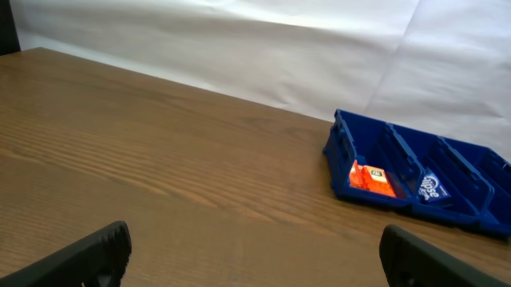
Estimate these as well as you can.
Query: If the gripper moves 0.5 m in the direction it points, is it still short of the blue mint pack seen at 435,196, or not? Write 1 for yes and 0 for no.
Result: 0
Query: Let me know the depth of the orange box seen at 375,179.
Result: 0.385 m
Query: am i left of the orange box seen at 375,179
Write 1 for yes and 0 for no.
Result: 1
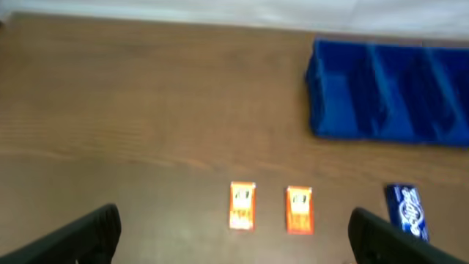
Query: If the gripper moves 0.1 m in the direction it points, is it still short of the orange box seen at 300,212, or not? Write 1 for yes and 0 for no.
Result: 1
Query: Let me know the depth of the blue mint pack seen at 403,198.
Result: 0.341 m
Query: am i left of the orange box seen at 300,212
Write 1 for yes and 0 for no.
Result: 1
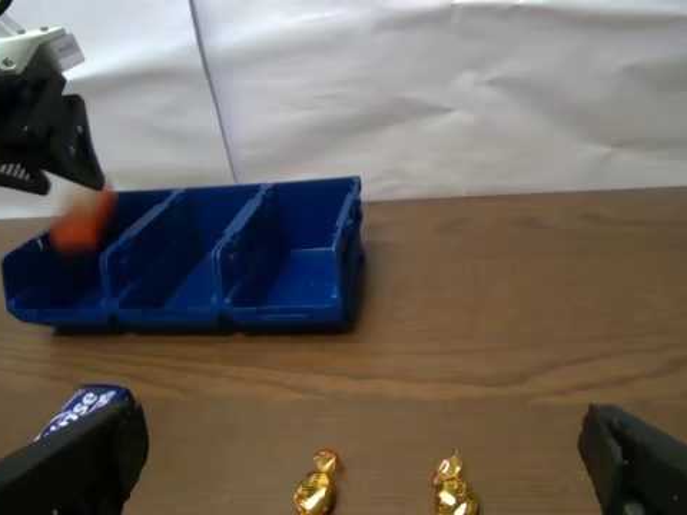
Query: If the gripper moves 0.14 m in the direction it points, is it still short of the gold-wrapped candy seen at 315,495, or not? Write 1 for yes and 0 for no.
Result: 0
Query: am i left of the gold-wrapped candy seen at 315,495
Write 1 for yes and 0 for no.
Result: 0
